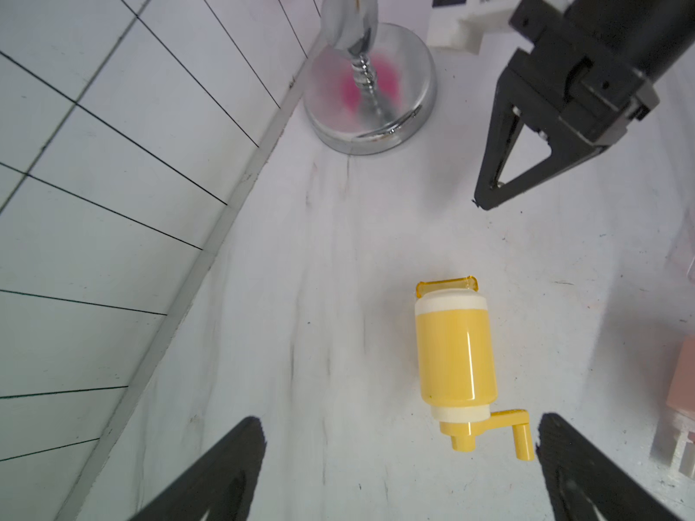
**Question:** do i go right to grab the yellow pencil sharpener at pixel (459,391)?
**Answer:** Yes.

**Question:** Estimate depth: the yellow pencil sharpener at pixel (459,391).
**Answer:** 16.3 cm.

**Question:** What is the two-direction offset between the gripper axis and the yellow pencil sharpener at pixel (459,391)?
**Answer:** 4.3 cm right / 4.6 cm down.

